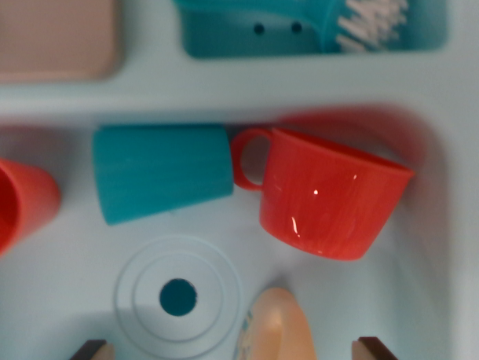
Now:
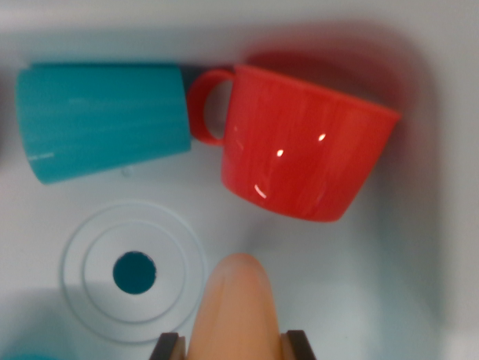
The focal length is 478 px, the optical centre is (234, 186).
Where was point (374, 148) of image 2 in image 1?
[391, 200]
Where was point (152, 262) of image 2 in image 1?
[193, 287]
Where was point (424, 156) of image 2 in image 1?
[433, 207]
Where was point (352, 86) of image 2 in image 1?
[370, 140]
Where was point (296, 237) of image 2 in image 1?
[319, 268]
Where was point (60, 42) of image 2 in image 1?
[133, 112]
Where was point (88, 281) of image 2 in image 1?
[137, 305]
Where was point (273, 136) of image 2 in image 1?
[307, 189]
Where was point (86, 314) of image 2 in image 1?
[136, 333]
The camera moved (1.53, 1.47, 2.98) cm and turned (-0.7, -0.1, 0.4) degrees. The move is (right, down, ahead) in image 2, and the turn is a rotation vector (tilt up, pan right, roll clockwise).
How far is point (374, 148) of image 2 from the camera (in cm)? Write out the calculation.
Same point in image 1: (391, 200)
Lens distortion: small
Without the rotation = (391, 200) rotated by (0.7, 0.1, -0.4) degrees = (392, 193)
Parallax in y = 193 - 148 = 45 px
Pixels from centre = 193 - 186 = 7 px
Depth = (focal length * move down - pixels from centre * move ahead) / parallax = (478 * 1.47 - 7 * 2.98) / 45 = (702.66 - 20.86) / 45 = 681.8 / 45 = 15.2 cm
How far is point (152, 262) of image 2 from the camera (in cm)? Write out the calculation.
Same point in image 1: (193, 287)
Lens distortion: small
Without the rotation = (193, 287) rotated by (0.7, 0.1, -0.4) degrees = (195, 281)
Parallax in x = 195 - 152 = 43 px
Pixels from centre = 195 - 234 = -39 px
Depth = (focal length * move right - pixels from centre * move ahead) / parallax = (478 * 1.53 - (-39) * 2.98) / 43 = (731.34 - (-116.22)) / 43 = 847.56 / 43 = 19.7 cm
